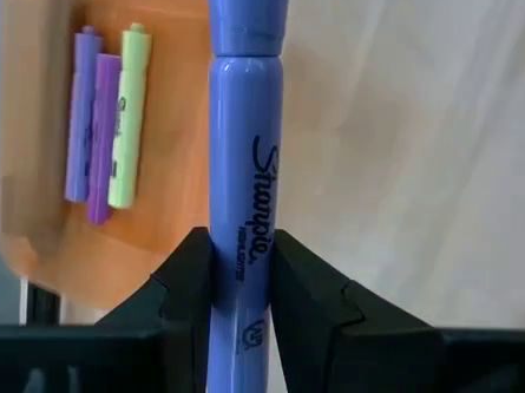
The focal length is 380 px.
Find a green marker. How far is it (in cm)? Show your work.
Pixel: (135, 43)
Opposite edges: (121, 208), (138, 24)
Span in the image = sqrt((138 - 121)**2 + (208 - 24)**2) = 185 px
Physical span ~ 12.0 cm
Depth = focal length * physical span / span in the image = 380 * 12.0 / 185 = 24.6 cm
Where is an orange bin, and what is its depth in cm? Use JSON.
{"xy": [91, 262], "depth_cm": 26.9}
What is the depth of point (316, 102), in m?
0.220
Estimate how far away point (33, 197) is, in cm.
25.8
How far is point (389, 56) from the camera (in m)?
0.201
